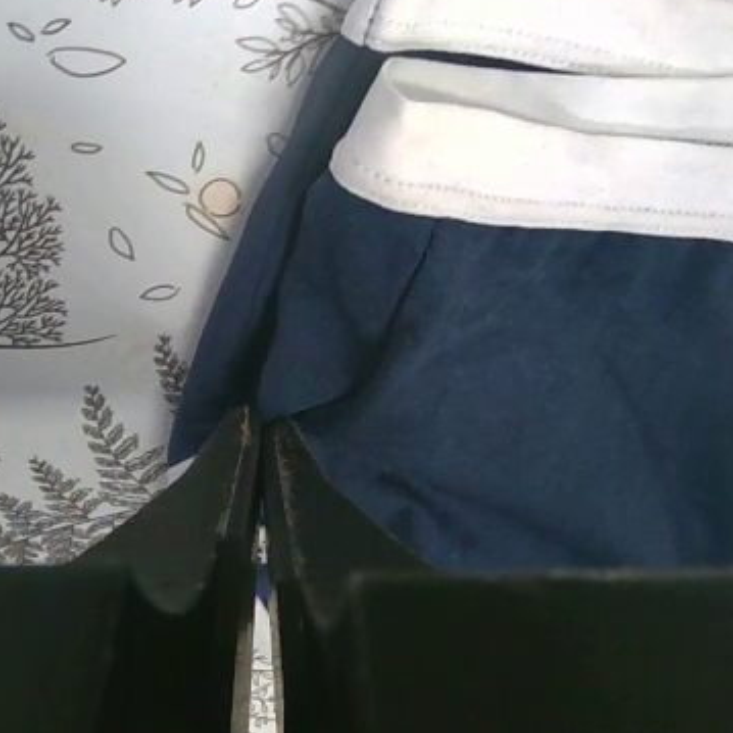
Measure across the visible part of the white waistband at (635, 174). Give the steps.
Actual size ≈ 2.7 cm
Edges: (632, 231), (640, 81)
Apparent size = √((640 - 632)² + (231 - 81)²) = 150 px
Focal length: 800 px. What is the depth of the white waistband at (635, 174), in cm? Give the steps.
Distance from the camera = focal length × actual size / apparent size = 800 × 2.7 / 150 = 14.4 cm
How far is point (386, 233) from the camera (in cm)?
14.5
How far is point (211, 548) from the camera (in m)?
0.084
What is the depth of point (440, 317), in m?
0.158
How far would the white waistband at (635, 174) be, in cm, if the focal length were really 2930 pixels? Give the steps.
Distance from the camera = focal length × actual size / apparent size = 2930 × 2.7 / 150 = 52.7 cm
